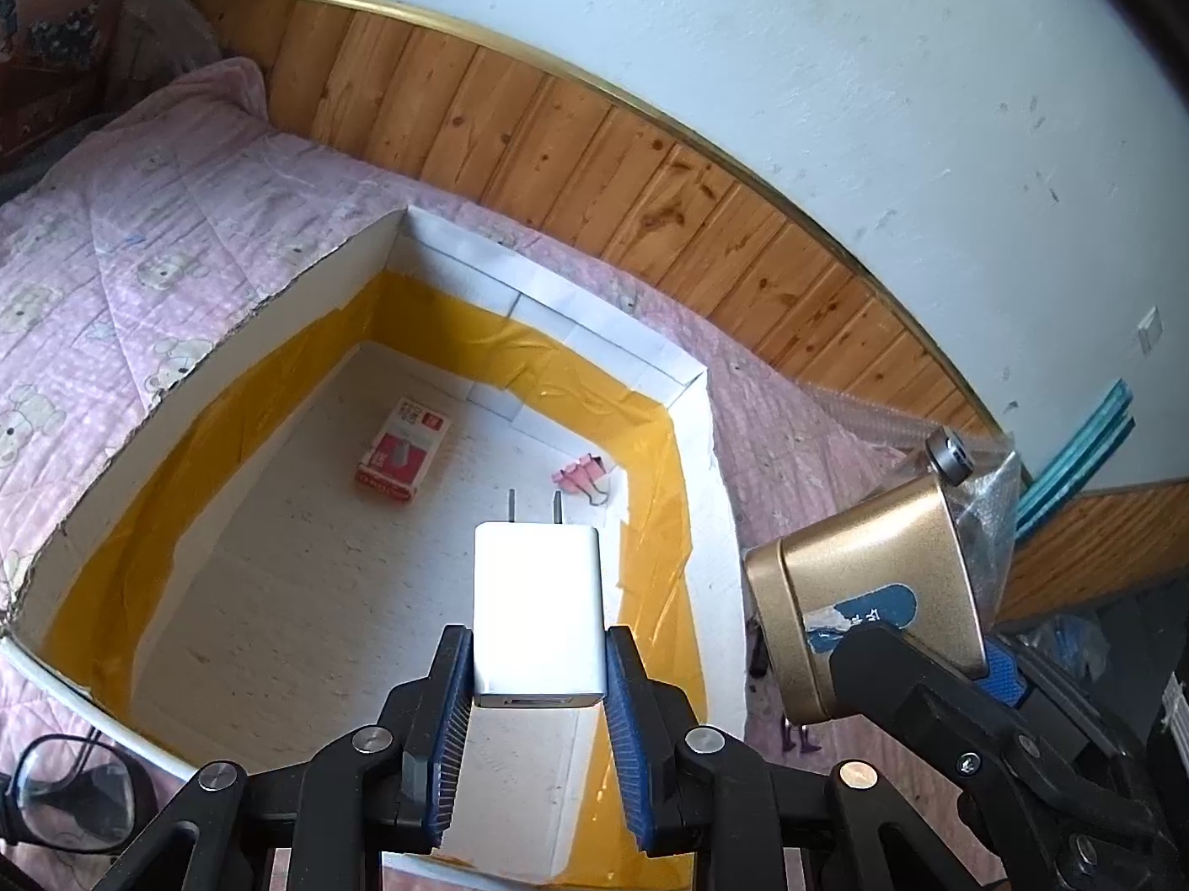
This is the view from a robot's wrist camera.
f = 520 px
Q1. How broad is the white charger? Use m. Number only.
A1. 0.029

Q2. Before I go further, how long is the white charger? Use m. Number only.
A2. 0.043

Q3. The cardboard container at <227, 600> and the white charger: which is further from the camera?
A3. cardboard container

